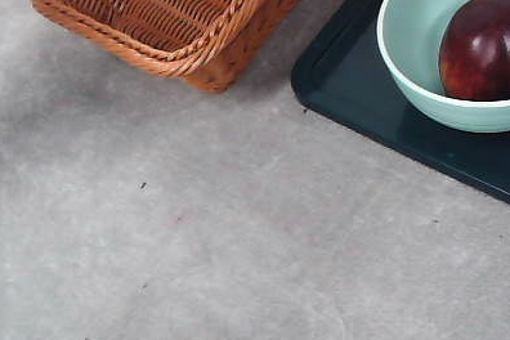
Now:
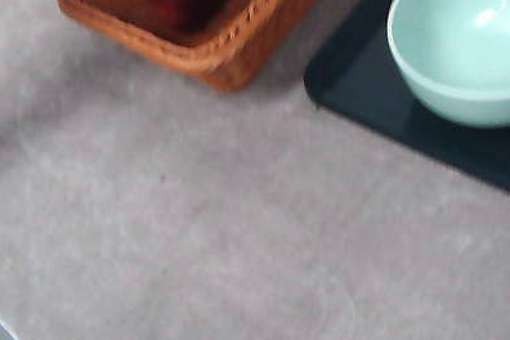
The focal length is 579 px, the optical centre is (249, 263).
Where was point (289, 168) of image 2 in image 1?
[275, 174]
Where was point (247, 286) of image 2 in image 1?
[232, 302]
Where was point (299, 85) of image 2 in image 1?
[286, 85]
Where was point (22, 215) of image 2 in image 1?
out of view
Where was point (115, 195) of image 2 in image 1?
[94, 202]
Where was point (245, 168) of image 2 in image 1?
[229, 174]
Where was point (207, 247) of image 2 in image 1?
[190, 260]
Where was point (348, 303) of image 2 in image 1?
[337, 321]
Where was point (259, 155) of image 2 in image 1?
[244, 160]
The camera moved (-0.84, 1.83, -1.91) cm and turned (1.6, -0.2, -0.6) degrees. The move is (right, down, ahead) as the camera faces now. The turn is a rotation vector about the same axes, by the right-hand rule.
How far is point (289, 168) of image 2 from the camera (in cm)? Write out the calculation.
Match in image 1: (275, 174)
Lens distortion: small
With the camera's turn undone = (275, 174) rotated by (-1.6, 0.2, 0.6) degrees = (278, 191)
Parallax in y = 191 - 168 = 23 px
Pixels from centre = 191 - 263 = -72 px
Depth = (focal length * move down - pixels from centre * move ahead) / parallax = (579 * 1.83 - (-72) * (-1.91)) / 23 = (1059.57 - 137.52) / 23 = 922.05 / 23 = 40.1 cm
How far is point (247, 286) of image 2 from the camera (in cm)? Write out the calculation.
Match in image 1: (232, 302)
Lens distortion: small
With the camera's turn undone = (232, 302) rotated by (-1.6, 0.2, 0.6) degrees = (233, 318)
Parallax in y = 318 - 286 = 32 px
Pixels from centre = 318 - 263 = 55 px
Depth = (focal length * move down - pixels from centre * move ahead) / parallax = (579 * 1.83 - 55 * (-1.91)) / 32 = (1059.57 - (-105.05)) / 32 = 1164.62 / 32 = 36.4 cm
